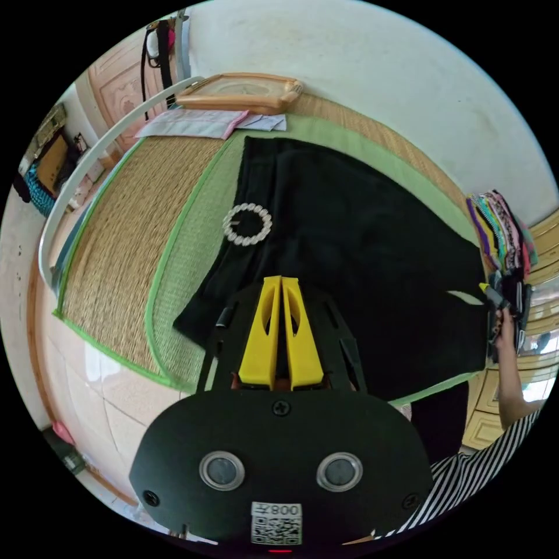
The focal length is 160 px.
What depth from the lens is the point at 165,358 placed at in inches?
8.82

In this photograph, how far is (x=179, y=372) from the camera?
0.738ft

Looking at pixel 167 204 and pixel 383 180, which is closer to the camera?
pixel 167 204

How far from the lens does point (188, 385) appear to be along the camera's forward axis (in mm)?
225

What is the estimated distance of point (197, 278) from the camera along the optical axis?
0.871ft

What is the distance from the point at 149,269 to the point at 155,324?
107 mm

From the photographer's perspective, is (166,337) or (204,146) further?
(204,146)

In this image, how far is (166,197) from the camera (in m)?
0.29

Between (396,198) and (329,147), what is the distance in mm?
268

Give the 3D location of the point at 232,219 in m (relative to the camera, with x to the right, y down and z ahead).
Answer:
(-0.098, -0.127, 0.296)

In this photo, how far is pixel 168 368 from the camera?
8.71 inches

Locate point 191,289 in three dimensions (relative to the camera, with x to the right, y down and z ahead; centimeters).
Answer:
(-15.7, 0.7, 26.0)

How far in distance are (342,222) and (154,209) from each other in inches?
16.79

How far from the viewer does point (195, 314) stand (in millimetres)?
250

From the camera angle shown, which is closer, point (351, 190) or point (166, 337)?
point (166, 337)

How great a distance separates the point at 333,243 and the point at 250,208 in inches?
7.25

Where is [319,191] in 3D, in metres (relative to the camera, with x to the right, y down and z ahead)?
(0.088, -0.217, 0.337)

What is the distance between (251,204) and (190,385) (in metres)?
0.36

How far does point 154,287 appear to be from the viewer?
0.813ft

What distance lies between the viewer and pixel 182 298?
253 millimetres

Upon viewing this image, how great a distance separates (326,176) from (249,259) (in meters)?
0.29
